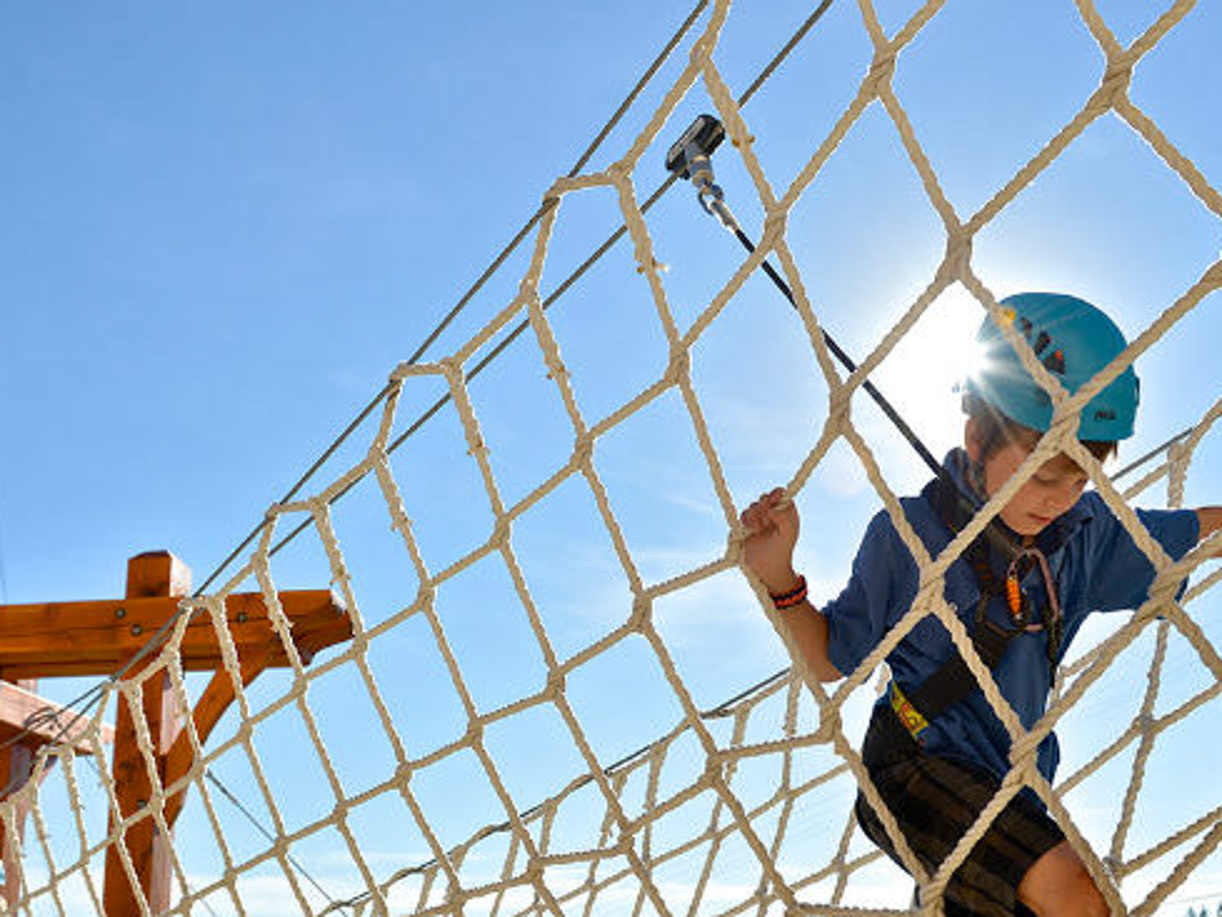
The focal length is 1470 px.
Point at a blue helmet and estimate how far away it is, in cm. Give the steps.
Pixel: (1063, 356)
Edge pixels: (980, 328), (1135, 403)
Size in the image = √((1135 - 980)² + (403 - 328)²) = 172 px
Real size ≈ 19.6 cm
Depth = focal length · real size / size in the image = 1470 · 19.6 / 172 = 167.5 cm
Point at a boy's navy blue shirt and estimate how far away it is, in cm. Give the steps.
Pixel: (1025, 663)
Edge pixels: (838, 668), (1195, 543)
Size in the image = √((1195 - 838)² + (668 - 543)²) = 378 px
Real size ≈ 49.4 cm
Depth = focal length · real size / size in the image = 1470 · 49.4 / 378 = 192.1 cm
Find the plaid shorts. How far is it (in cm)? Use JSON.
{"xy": [935, 838], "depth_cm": 181.8}
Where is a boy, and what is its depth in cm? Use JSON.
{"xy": [968, 738], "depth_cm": 185.3}
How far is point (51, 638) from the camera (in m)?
4.784
